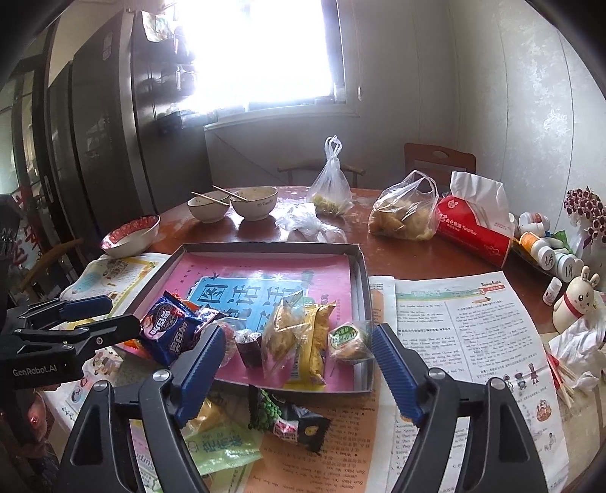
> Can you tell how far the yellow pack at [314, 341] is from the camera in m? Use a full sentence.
Along the camera's viewing axis, the yellow pack at [314, 341] is 0.211 m out.
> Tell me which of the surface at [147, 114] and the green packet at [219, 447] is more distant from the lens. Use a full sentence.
Between the surface at [147, 114] and the green packet at [219, 447], the more distant from the lens is the surface at [147, 114].
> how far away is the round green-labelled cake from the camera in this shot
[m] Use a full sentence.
The camera sees the round green-labelled cake at a depth of 0.205 m.
